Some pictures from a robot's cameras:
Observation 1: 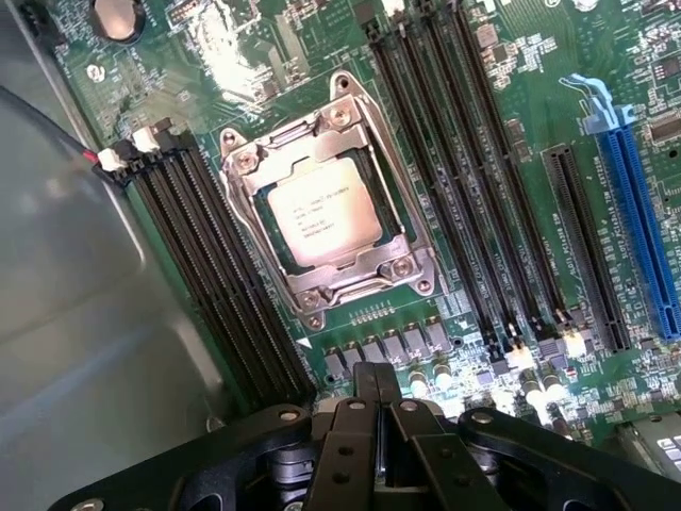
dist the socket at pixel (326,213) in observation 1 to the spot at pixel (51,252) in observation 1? about 10.9 centimetres
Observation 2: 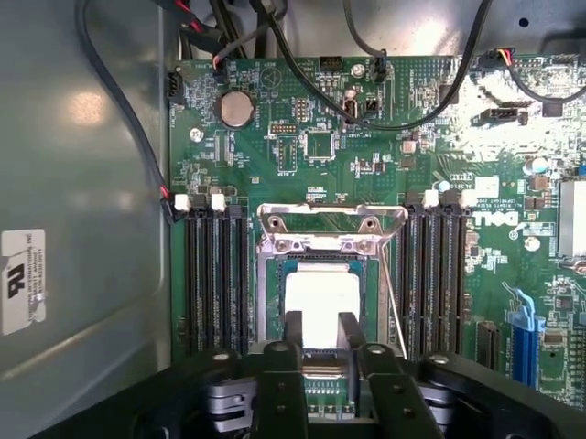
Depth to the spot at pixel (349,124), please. about 20.7 centimetres
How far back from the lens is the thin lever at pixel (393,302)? about 20.9 centimetres
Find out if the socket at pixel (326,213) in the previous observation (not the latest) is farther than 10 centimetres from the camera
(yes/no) yes
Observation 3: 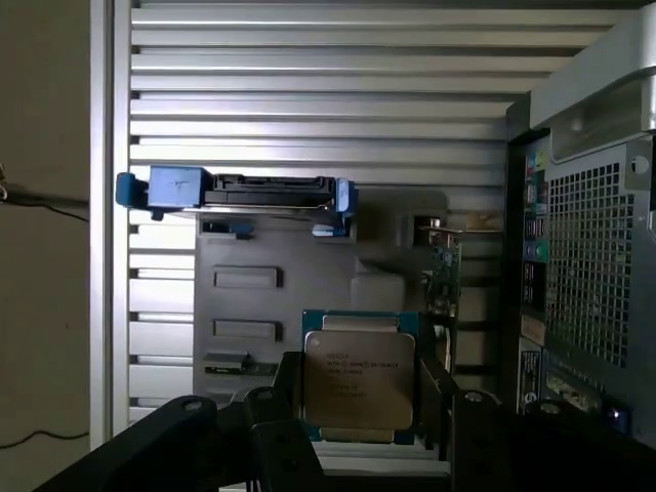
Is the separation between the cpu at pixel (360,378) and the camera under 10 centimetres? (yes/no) no
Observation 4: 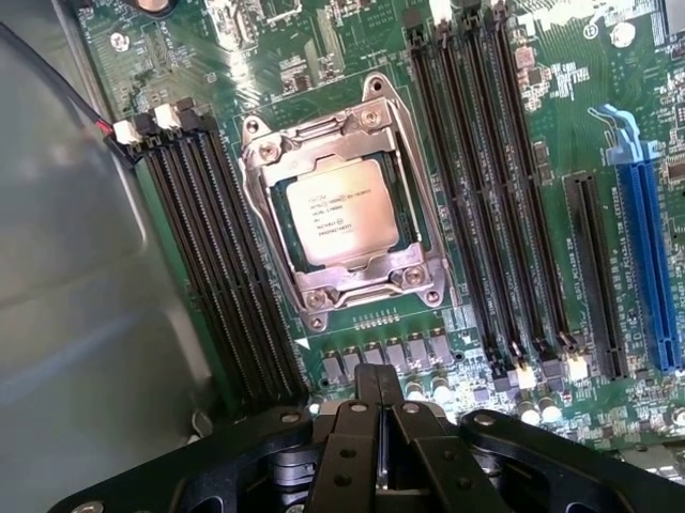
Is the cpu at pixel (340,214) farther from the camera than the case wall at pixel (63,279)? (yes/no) yes
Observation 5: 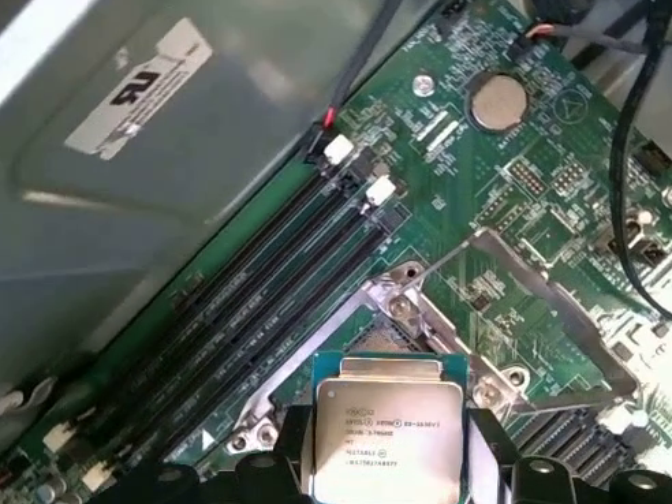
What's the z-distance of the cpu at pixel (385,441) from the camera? about 13.8 centimetres
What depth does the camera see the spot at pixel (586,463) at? about 19.2 centimetres
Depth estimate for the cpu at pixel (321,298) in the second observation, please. about 20.4 centimetres
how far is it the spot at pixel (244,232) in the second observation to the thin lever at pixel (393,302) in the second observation about 9.5 centimetres
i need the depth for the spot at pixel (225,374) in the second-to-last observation about 21.7 centimetres
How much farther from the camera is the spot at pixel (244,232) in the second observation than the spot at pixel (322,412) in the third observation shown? 7.2 centimetres
